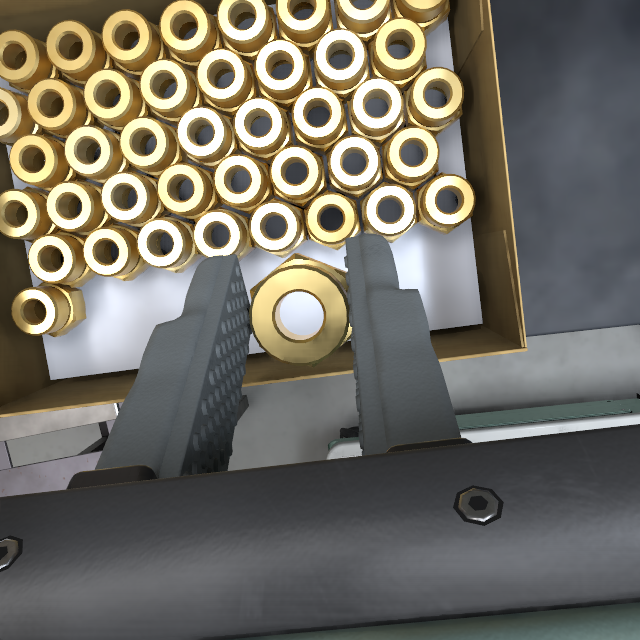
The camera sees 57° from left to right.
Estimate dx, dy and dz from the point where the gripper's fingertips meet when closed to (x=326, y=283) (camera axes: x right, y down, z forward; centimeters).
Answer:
(0.7, 0.2, -0.9)

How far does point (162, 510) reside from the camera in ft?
0.21

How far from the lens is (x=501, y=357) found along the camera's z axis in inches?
39.51

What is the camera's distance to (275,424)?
1041mm

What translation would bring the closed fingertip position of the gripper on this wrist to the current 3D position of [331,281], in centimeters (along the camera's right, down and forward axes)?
(0.9, 0.1, -0.9)

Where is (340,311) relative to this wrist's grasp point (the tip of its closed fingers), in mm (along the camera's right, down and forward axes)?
(11, 9, -8)

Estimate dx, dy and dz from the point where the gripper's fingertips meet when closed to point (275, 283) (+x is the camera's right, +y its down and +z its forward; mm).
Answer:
(-5, 2, -8)

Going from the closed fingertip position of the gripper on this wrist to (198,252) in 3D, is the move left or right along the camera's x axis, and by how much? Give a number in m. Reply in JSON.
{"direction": "left", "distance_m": 0.039}

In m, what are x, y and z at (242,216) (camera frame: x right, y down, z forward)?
(-0.028, -0.038, 0.214)

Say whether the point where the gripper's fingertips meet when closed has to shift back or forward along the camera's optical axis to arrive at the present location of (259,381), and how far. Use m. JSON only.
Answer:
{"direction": "forward", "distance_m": 0.033}

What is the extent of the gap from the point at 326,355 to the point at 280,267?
0.03m

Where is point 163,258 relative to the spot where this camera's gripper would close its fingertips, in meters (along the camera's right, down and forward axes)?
(-0.049, -0.011, 0.054)

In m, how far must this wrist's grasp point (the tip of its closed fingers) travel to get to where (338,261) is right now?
0.07

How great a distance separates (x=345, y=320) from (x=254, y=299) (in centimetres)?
2.3

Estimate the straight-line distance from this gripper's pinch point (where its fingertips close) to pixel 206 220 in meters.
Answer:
0.07

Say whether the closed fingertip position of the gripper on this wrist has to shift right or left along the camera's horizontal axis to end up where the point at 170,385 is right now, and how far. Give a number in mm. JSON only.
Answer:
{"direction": "left", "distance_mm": 21}

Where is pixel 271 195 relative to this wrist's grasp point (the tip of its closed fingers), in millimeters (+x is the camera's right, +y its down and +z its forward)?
(-12, -35, 61)

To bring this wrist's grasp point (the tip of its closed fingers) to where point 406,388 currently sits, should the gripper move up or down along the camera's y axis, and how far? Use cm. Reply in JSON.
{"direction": "down", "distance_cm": 2.2}

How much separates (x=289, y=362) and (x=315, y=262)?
0.03 m

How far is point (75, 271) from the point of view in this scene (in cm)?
21.2
